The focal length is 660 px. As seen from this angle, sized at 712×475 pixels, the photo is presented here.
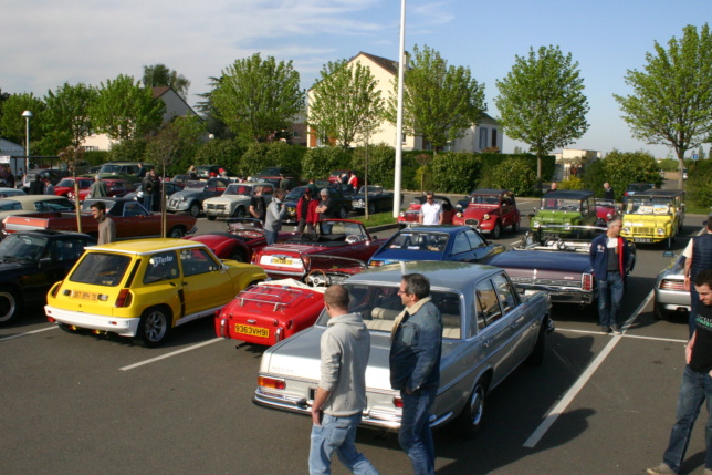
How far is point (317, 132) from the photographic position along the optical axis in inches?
1992

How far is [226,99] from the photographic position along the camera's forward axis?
50676 mm

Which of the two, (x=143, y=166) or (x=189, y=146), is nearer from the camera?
(x=143, y=166)

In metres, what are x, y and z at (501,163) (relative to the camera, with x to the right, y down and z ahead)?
(9.20, -4.69, 41.57)

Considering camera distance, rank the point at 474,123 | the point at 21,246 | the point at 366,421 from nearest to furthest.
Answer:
the point at 366,421
the point at 21,246
the point at 474,123

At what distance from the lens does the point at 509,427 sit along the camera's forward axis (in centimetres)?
609

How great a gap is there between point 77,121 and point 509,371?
5748cm

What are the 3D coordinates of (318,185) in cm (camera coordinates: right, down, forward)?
(-189, -266, 3363)

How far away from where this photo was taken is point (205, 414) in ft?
21.0

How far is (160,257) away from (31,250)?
287 centimetres

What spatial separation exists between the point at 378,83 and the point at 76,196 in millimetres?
43020

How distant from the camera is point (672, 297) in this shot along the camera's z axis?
976 cm

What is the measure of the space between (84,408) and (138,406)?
523mm

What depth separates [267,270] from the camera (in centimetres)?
1128

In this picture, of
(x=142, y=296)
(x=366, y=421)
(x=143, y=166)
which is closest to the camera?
(x=366, y=421)

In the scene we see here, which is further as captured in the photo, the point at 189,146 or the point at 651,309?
the point at 189,146

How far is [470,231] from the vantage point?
1241 centimetres

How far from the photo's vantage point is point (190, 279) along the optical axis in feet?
30.6

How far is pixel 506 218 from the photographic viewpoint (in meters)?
22.5

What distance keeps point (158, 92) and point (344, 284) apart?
72724 mm

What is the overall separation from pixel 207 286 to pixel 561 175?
167 feet

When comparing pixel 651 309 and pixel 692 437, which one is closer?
pixel 692 437

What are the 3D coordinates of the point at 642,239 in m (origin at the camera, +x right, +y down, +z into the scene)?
(8.37, 0.06, 19.18)
